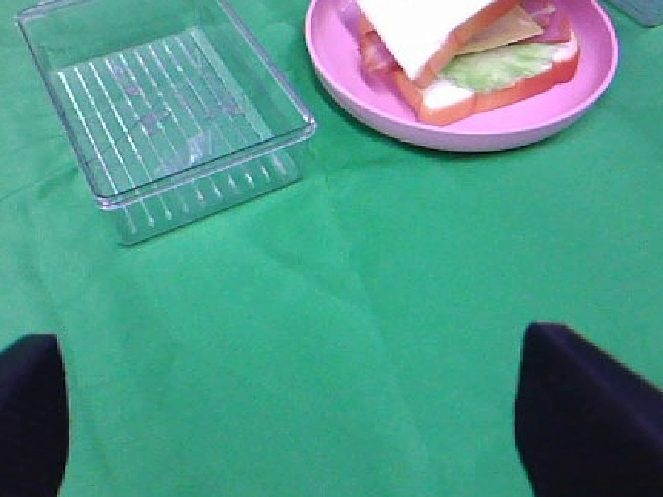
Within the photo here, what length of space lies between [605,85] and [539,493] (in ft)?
1.360

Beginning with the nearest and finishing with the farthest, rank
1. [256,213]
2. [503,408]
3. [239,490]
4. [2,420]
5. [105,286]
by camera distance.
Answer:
1. [2,420]
2. [239,490]
3. [503,408]
4. [105,286]
5. [256,213]

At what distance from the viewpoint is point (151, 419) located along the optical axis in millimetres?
378

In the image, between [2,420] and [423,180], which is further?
[423,180]

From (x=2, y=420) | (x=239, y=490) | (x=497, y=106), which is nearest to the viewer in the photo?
(x=2, y=420)

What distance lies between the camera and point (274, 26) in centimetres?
56.0

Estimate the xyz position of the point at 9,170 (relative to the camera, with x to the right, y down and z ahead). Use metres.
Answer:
(-0.203, -0.049, 0.468)

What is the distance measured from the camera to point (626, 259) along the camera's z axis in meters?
0.447

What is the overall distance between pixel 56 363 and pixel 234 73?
0.438m

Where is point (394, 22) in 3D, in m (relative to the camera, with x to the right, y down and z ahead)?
(0.041, -0.146, 0.484)

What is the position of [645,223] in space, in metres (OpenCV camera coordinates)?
(0.185, -0.015, 0.464)

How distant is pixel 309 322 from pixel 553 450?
30.4 cm

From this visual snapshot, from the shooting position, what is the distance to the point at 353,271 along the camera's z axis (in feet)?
1.424

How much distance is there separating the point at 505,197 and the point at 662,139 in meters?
0.121

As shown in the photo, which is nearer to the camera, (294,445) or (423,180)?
(294,445)

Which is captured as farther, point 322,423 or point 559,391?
point 322,423

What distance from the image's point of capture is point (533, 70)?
0.504 metres

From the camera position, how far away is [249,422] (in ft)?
1.245

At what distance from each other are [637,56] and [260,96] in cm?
27.4

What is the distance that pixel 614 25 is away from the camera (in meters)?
0.575

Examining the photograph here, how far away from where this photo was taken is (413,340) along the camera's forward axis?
410 mm

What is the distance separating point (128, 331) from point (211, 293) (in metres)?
0.049

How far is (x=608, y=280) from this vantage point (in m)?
0.438
